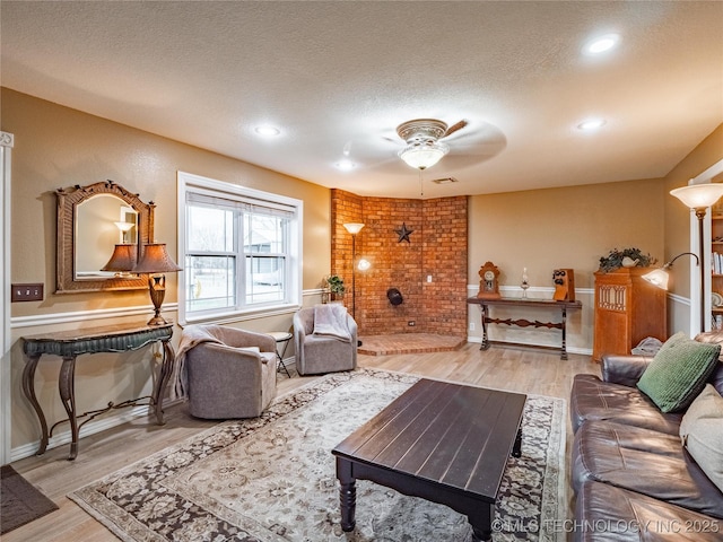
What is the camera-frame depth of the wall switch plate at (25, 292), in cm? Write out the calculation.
Opposite edges: (10, 293), (43, 292)
Actual span across the line of sight: about 23.1 cm
Span in pixels = sqrt((43 - 10)^2 + (293 - 292)^2) = 33 px
Focal length: about 360 px
Depth = focal length * actual span / span in pixels = 360 * 23.1 / 33 = 252.0 cm
